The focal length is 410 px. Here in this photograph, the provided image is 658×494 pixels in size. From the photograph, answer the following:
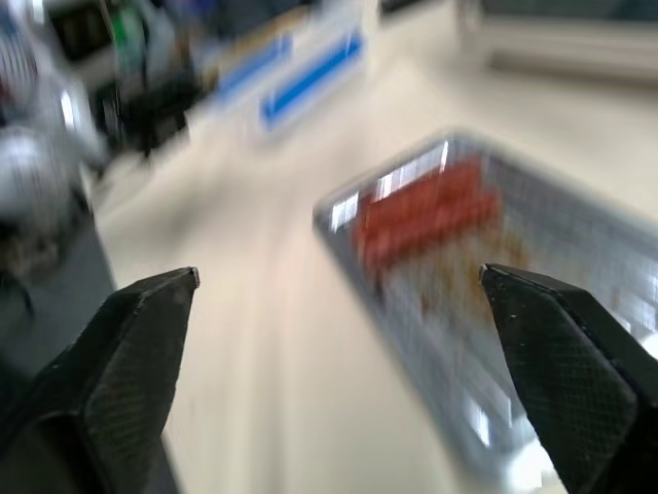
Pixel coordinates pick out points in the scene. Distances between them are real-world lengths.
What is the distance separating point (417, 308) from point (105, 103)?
0.828 ft

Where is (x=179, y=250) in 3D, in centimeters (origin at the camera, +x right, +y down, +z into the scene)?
(-13.3, 0.4, 37.5)

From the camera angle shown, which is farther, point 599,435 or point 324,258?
point 324,258

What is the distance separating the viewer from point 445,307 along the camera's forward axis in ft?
0.74

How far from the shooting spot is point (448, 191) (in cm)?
27.2

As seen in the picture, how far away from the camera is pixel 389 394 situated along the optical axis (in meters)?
0.20

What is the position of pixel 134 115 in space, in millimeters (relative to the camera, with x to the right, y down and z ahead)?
(-134, -92, 285)

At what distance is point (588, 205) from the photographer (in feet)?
0.75

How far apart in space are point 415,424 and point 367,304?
80 millimetres

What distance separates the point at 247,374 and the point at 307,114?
0.32 m

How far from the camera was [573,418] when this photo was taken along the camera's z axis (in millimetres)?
66

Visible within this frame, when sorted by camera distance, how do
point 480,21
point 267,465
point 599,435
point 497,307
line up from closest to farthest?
point 599,435
point 497,307
point 267,465
point 480,21

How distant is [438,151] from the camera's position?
12.24 inches

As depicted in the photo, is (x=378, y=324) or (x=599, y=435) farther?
(x=378, y=324)

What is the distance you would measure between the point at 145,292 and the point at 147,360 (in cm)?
1.3

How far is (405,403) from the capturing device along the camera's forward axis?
196 mm

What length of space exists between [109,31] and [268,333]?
23.2 centimetres

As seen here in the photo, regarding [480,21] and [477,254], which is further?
[480,21]

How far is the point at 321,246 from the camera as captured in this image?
298 mm

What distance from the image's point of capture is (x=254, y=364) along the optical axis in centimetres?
25.3

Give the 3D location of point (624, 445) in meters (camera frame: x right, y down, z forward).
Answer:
(0.042, 0.028, 0.056)

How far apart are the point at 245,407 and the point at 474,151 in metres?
0.23

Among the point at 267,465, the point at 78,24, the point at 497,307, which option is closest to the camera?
the point at 497,307
